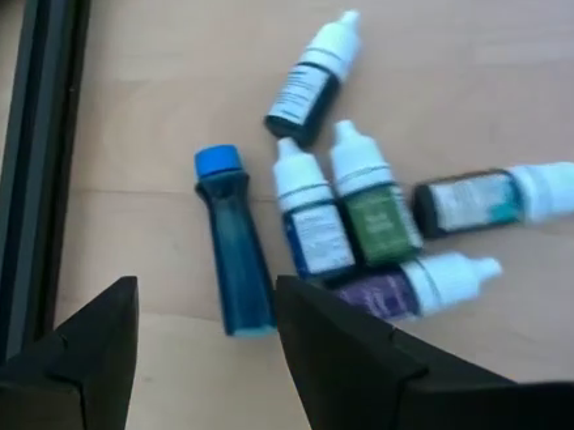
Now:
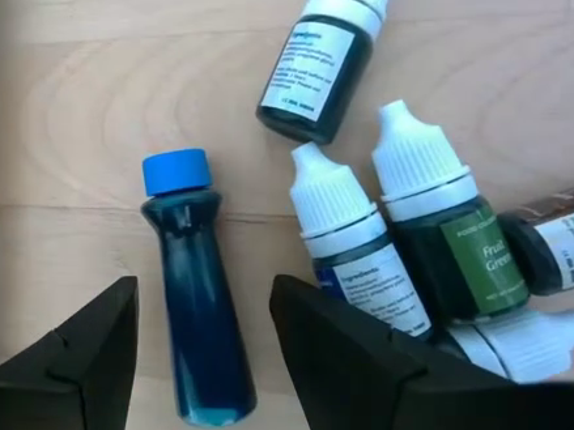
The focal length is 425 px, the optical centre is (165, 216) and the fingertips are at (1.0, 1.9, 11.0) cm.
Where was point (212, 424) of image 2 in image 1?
[251, 333]
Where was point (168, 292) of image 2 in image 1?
[215, 240]
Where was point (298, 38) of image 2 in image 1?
[293, 75]
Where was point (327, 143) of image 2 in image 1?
[310, 141]
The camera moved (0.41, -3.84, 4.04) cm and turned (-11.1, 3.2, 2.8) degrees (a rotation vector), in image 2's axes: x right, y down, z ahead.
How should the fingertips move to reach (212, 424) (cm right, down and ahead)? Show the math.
Match in image 1: (251, 333)
Lens distortion: small
Without the rotation = (251, 333) rotated by (11.1, -3.2, -2.8) degrees = (228, 244)
Parallax in y = 244 - 424 = -180 px
Pixels from centre = 244 - 216 = 28 px
Depth = (focal length · move down - pixels from centre · move ahead) / parallax = (425 · (-3.84) - 28 · 4.04) / (-180) = (-1632 - 113.12) / (-180) = -1745.12 / (-180) = 9.7 cm
Right of the camera = (x - centre x) · depth / focal length = (212 - 165) · 9.7 / 425 = 1.1 cm
Down from the camera = (y - centre y) · depth / focal length = (424 - 216) · 9.7 / 425 = 4.7 cm
From the fingertips = (right, down, depth) - fingertips = (1.1, 4.7, 9.7) - (1.0, 1.9, 11.0) = (0.1, 2.8, -1.3) cm
Between the fingers? no
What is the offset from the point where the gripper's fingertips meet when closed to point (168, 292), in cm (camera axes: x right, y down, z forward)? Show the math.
Match in image 1: (215, 240)
Lens distortion: small
Without the rotation = (215, 240) rotated by (11.1, -3.2, -2.8) degrees = (190, 155)
Parallax in y = 155 - 292 = -137 px
Pixels from centre = 155 - 216 = -61 px
Depth = (focal length · move down - pixels from centre · move ahead) / parallax = (425 · (-3.84) - (-61) · 4.04) / (-137) = (-1632 - (-246.44)) / (-137) = -1385.56 / (-137) = 10.1 cm
Right of the camera = (x - centre x) · depth / focal length = (168 - 165) · 10.1 / 425 = 0.1 cm
Down from the camera = (y - centre y) · depth / focal length = (292 - 216) · 10.1 / 425 = 1.8 cm
From the fingertips = (right, down, depth) - fingertips = (0.1, 1.8, 10.1) - (1.0, 1.9, 11.0) = (-0.9, -0.1, -0.9) cm
Between the fingers? yes
